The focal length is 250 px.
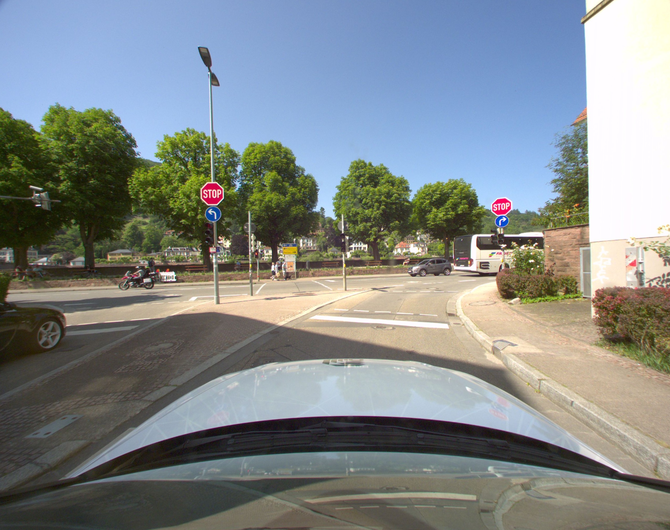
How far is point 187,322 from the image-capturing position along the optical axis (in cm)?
674

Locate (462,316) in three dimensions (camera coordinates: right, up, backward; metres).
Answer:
(3.44, -1.46, -7.00)

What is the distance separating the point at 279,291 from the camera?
1487 centimetres

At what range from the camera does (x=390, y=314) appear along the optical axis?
7642mm

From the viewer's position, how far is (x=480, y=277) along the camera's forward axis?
65.0 ft

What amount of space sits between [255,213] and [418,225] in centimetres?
2210

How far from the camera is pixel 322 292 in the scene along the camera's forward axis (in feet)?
43.7

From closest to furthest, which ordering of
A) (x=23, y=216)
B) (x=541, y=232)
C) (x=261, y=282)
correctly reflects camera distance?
(x=541, y=232)
(x=261, y=282)
(x=23, y=216)

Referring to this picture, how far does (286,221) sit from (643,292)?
26.3 metres

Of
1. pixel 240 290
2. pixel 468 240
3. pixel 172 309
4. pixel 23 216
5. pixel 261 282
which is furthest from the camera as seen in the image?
pixel 23 216

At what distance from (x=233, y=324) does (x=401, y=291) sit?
9347mm

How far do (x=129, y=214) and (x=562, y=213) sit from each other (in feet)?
124

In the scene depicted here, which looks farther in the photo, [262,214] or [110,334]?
[262,214]

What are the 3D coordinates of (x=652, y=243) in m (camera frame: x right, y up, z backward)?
(5.68, 0.36, -4.56)

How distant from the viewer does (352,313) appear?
7.88 meters

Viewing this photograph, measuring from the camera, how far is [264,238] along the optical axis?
29.0 metres

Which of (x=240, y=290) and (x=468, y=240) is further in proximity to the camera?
(x=468, y=240)

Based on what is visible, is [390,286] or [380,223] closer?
[390,286]

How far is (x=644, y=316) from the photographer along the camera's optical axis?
129 inches

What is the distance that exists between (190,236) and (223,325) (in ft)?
88.2

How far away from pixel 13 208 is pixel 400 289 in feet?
115

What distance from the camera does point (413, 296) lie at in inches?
452

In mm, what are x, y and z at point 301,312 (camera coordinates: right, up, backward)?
(-1248, -1551, -8087)
